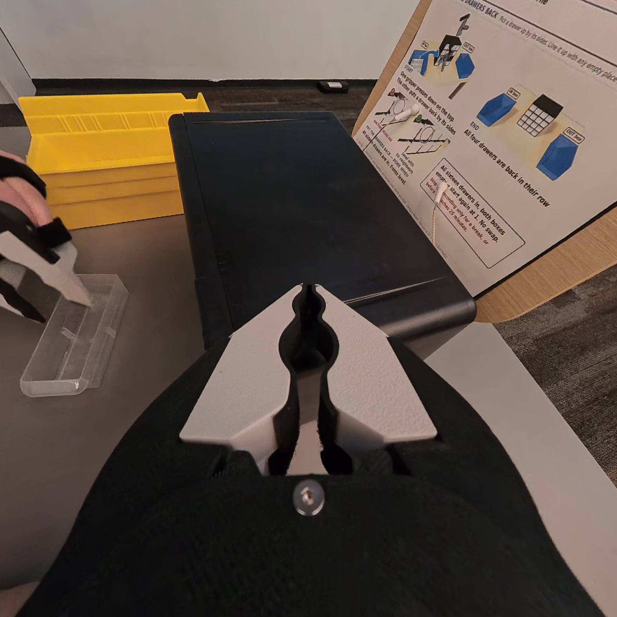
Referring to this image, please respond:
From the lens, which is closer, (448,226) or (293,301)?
(293,301)

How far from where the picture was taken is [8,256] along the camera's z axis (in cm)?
25.4

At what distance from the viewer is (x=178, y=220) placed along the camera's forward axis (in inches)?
18.58

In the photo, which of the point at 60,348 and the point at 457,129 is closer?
the point at 457,129

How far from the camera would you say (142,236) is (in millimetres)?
444

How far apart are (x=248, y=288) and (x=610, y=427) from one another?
167.4cm

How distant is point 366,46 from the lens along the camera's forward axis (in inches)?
98.57

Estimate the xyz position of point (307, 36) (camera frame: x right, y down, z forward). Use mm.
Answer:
(-8, -2318, 2307)

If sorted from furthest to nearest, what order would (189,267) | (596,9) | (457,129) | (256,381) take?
(189,267) > (457,129) > (596,9) > (256,381)

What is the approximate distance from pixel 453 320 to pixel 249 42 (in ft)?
10.01

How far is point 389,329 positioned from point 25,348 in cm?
43.0

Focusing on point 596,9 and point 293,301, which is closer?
point 293,301

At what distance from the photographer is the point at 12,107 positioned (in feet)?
6.16

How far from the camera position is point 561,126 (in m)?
0.20

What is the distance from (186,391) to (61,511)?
1.038ft

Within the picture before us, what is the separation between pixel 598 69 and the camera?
18.4 centimetres

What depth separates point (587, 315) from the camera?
4.619ft

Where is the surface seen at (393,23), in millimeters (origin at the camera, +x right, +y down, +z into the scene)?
(767, -2573, 2434)

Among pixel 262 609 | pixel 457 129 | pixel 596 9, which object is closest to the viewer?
pixel 262 609

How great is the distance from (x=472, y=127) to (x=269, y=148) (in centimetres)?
19.4

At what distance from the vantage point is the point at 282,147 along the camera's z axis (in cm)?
23.4

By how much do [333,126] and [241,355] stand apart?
0.27 metres

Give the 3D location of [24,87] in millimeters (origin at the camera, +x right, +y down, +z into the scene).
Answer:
(-1945, -1513, 1889)
